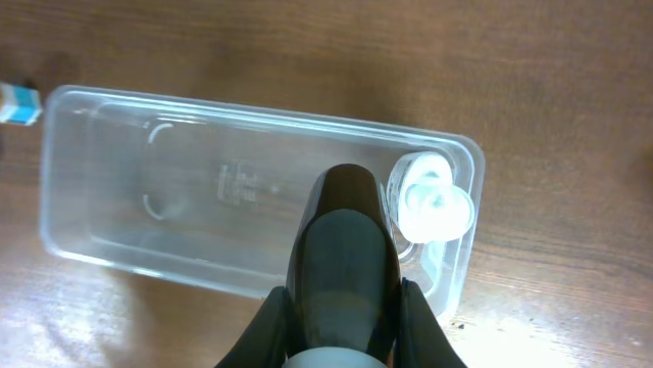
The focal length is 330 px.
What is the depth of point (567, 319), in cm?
30.9
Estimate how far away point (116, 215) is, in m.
0.36
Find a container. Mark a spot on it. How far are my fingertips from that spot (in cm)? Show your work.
Where the fingertips would meet: pixel (322, 304), depth ≈ 9.5 cm
Container: pixel (180, 175), depth ≈ 34.6 cm
Ahead = object depth − fingertip depth = 34.6 − 9.5 = 25.1 cm
Right of the fingertips ≈ -15.0 cm
Down from the fingertips ≈ -4.3 cm
Distance = √(ahead² + right² + down²) = √(25.1² + (-15.0)² + (-4.3)²) = 29.6 cm
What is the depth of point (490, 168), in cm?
30.7
